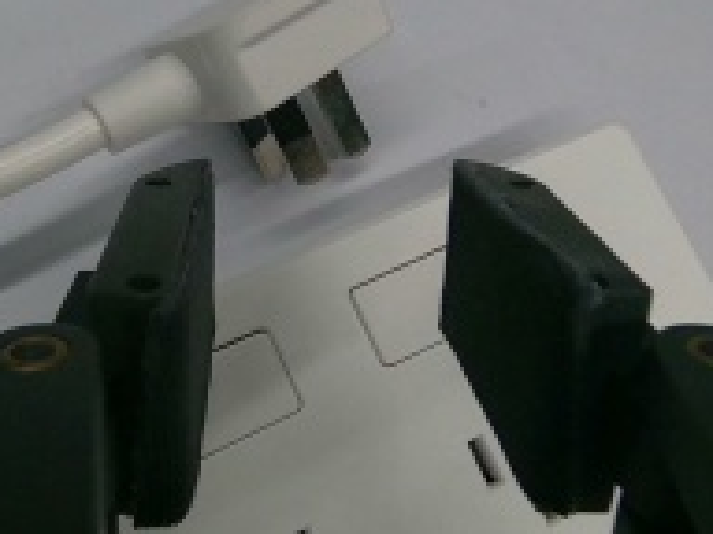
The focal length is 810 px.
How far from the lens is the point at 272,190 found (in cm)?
15.6

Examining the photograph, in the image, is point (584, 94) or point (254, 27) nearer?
point (254, 27)

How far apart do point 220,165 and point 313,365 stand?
1.92 inches

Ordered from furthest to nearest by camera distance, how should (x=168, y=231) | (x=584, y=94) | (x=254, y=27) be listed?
(x=584, y=94)
(x=254, y=27)
(x=168, y=231)

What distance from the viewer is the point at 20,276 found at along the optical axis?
0.458 ft

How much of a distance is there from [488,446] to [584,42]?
0.322ft

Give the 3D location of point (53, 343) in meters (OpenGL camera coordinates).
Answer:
(-0.028, -0.007, -0.074)

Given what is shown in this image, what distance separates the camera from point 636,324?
75 mm

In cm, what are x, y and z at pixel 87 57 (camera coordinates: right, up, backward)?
(-5.3, 4.1, -15.1)

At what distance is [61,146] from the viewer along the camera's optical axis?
0.407 ft

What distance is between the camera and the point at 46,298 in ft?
0.459

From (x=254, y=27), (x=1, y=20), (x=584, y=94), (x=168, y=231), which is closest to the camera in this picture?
(x=168, y=231)

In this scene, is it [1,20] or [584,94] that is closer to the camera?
[1,20]

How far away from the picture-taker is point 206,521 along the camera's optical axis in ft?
0.384

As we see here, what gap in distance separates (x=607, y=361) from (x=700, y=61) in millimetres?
141

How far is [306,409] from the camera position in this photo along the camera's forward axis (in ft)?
0.409

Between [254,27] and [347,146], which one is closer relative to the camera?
[254,27]

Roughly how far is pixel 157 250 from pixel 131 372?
0.016m

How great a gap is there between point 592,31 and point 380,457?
4.40 inches

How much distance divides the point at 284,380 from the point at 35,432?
0.064m

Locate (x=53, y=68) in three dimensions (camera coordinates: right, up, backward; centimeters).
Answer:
(-5.8, 3.8, -14.8)

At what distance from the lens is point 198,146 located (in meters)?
0.154

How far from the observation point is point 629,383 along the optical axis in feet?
0.247
